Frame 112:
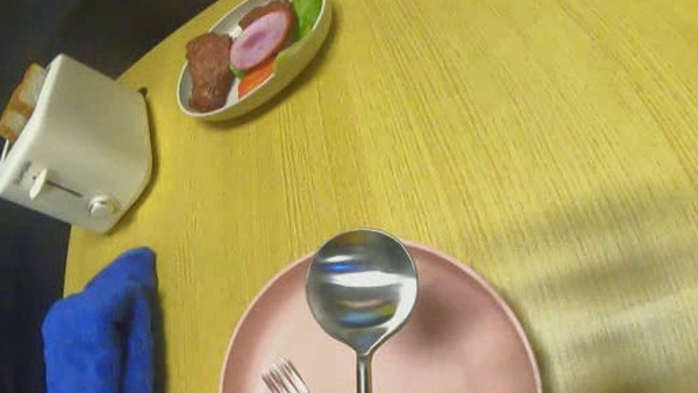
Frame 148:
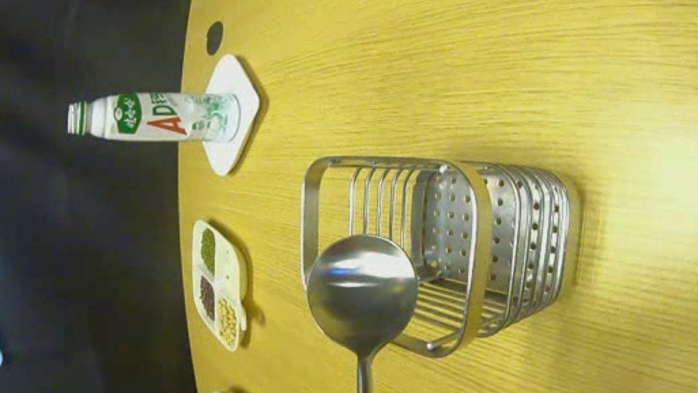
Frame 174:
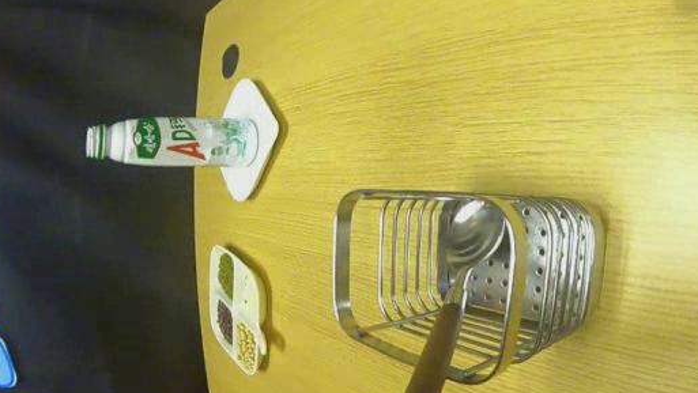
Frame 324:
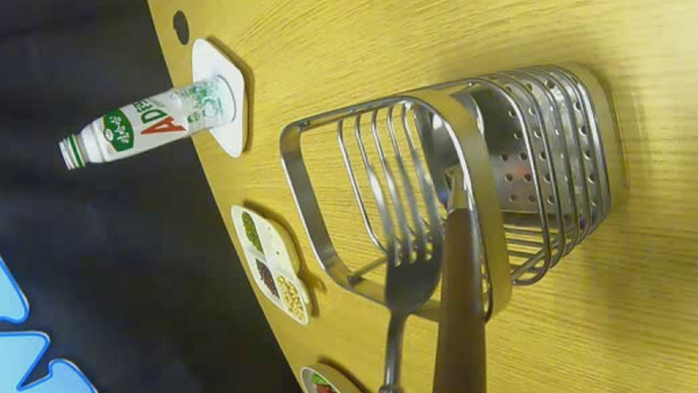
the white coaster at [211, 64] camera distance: 49 centimetres
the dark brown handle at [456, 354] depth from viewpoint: 9 centimetres
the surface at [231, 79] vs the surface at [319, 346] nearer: the surface at [231, 79]
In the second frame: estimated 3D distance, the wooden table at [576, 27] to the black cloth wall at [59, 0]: 74 centimetres
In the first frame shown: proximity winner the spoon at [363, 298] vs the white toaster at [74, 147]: the spoon
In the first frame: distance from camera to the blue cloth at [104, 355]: 24 centimetres
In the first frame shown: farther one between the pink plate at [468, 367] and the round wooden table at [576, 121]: the round wooden table
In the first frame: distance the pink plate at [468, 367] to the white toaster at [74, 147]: 36 centimetres
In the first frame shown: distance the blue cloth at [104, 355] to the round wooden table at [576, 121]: 33 centimetres
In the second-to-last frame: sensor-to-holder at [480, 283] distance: 23 centimetres
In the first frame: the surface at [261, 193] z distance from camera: 31 centimetres
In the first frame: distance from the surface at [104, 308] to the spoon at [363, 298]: 22 centimetres
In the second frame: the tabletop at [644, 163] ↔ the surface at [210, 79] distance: 59 centimetres
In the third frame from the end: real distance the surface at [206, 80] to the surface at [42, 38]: 30 centimetres
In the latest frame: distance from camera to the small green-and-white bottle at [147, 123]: 42 centimetres
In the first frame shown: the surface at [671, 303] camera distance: 15 centimetres
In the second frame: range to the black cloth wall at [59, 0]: 55 centimetres
